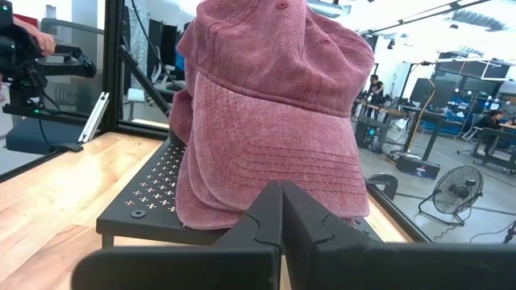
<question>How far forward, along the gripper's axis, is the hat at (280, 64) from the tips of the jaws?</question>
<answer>4.1 in</answer>
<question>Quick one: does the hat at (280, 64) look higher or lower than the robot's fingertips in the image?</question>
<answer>higher</answer>
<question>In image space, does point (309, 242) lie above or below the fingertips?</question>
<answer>below</answer>
